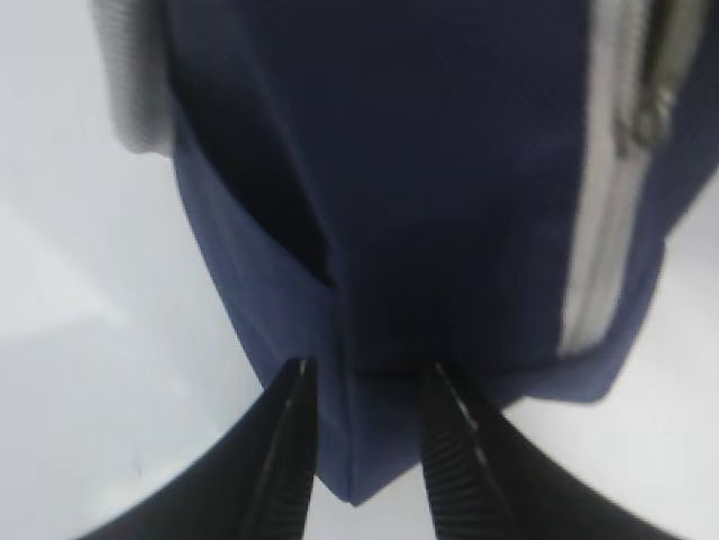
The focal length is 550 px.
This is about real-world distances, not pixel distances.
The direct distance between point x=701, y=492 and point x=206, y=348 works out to 22.1 centimeters.
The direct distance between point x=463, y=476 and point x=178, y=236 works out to 21.3 centimeters.
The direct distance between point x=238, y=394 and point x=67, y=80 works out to 20.3 centimeters.
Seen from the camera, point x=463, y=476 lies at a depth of 8.2 centimeters.
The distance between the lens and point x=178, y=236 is 26.4 centimeters.
